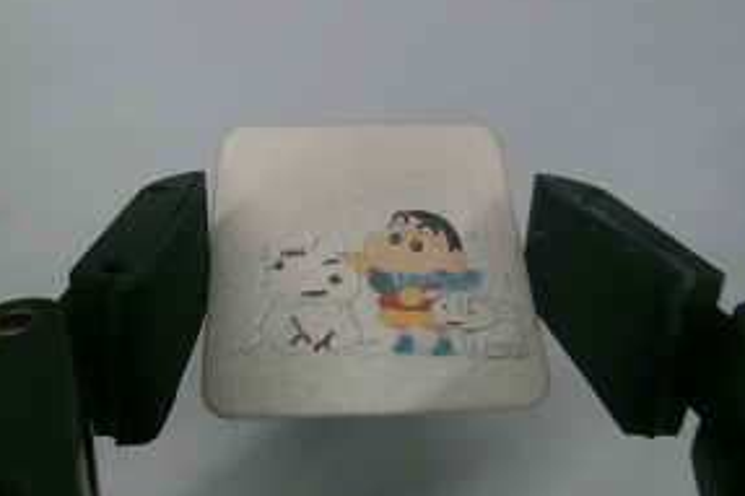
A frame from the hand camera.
Check whether the width of the small square white card seen at [372, 312] is under 2 cm. Write 1 for yes and 0 for no.
=> 0
What's the distance from my viewpoint to the small square white card seen at [372, 312]? Round it. Answer in a sentence.
=> In camera coordinates, the small square white card seen at [372, 312] has a depth of 9 cm.
